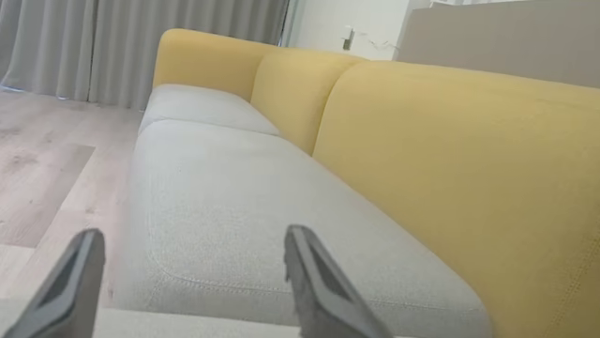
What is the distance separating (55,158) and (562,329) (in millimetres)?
1737

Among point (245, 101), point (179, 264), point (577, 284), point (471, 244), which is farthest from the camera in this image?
point (245, 101)

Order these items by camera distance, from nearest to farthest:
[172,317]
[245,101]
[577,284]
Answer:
[172,317] < [577,284] < [245,101]

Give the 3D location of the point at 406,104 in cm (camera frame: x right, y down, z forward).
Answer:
(23.6, -15.0, 115.2)

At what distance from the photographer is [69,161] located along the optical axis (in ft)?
5.754

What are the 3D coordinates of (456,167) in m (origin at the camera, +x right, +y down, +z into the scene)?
(0.280, -0.003, 0.942)

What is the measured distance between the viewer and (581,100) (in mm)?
785

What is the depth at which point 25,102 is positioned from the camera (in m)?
2.518

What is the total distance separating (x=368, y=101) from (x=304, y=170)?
0.964 ft

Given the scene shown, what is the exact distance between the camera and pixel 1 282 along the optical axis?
3.008 feet

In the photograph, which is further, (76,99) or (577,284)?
(76,99)

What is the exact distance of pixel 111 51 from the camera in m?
2.975

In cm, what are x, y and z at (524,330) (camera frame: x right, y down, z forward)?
(31.5, 23.4, 74.4)

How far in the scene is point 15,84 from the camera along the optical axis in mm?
2868

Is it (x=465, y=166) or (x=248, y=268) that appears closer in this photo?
(x=248, y=268)

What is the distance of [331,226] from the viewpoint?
0.815 m

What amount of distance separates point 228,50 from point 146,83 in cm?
94.7

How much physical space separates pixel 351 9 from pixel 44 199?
5.187ft

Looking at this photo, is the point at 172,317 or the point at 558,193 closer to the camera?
the point at 172,317

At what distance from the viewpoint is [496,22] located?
52.43 inches

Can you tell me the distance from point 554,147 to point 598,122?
0.063 metres

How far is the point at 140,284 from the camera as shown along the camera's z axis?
59.7cm

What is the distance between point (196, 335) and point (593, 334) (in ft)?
1.901
